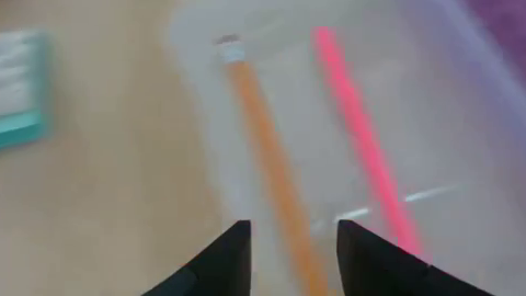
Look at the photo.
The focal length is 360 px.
If the robot collected items in top-down order as shown in the photo, which of the pink pencil at pixel [349, 98] or the orange pencil at pixel [290, 213] would be collected earlier?
=> the pink pencil
Would nudging the camera rightward bring the pink pencil at pixel [349, 98] closer to the middle of the view?
=> yes
In OpenGL-style texture coordinates with v = 0 at the bottom of the image, which has the greater v, the pink pencil at pixel [349, 98] or the orange pencil at pixel [290, 213]?
=> the pink pencil
